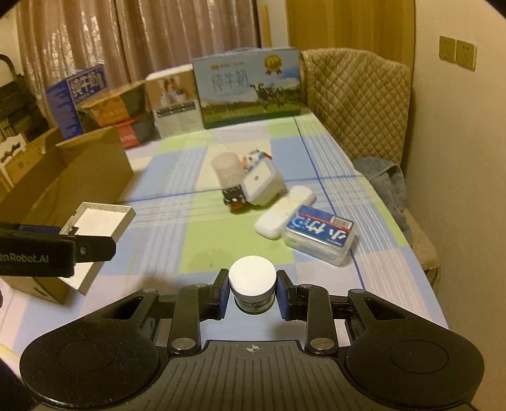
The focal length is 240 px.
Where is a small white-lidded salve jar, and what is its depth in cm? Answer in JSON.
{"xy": [252, 276], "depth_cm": 13.1}
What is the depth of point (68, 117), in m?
0.483
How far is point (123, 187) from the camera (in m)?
0.447
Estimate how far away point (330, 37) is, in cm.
56.7
